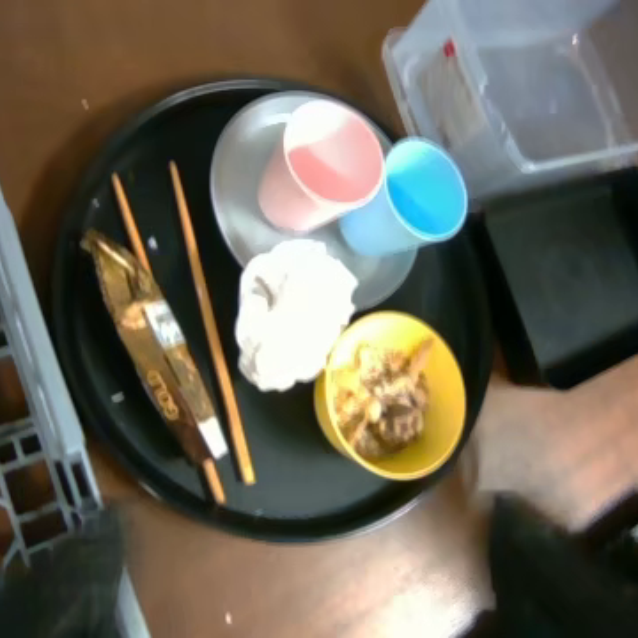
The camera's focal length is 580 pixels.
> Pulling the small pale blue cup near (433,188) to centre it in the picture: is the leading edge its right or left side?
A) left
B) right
A)
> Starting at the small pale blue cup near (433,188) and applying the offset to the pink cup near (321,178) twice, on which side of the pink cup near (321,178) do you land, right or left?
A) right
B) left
B)
